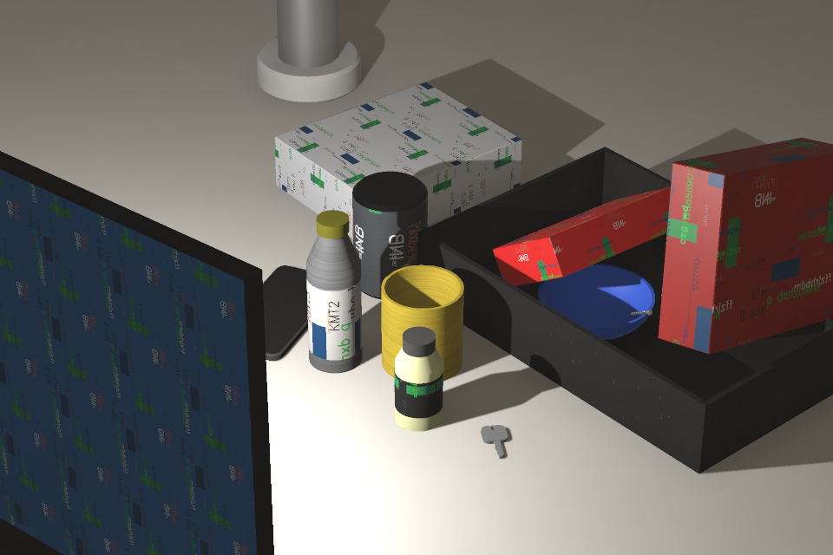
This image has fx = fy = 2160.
**Question:** Compute the norm of the vector from the bowl located at (600,299) to the surface at (426,256). Report lengths in centimeters. A rough figure will do. Don't use digits.
**Answer:** eighteen centimetres

**Question:** Compute the norm of the vector from the key located at (495,437) to the box located at (585,238). Report lengths in centimeters. A rough figure will do. Don't use digits.
**Answer:** twenty-three centimetres

**Question:** Compute the norm of the vector from the surface at (774,394) to the surface at (128,525). Report lengths in centimeters. A rough figure will do. Don't use digits.
**Answer:** sixty-five centimetres

**Question:** Compute the norm of the vector from the surface at (780,253) to the surface at (329,352). Report lengths in centimeters. A rough figure will do. Don't use digits.
**Answer:** forty-three centimetres

**Question:** Compute the norm of the vector from the surface at (387,366) to the surface at (21,156). Report lengths in centimeters. A rough figure will do. Don't use digits.
**Answer:** fifty-eight centimetres

**Question:** What's the camera's distance to the surface at (21,156)? Report lengths in centimeters. A rough figure will do. Don't use digits.
**Answer:** two hundred thirty-nine centimetres

**Question:** Estimate the camera's range to the surface at (780,253). Report lengths in centimeters. A rough figure will do. Don't use digits.
**Answer:** one hundred ninety-five centimetres

**Question:** Is the surface at (128,525) farther from the camera than the surface at (329,352), or is it the other way around?
**Answer:** the surface at (329,352)

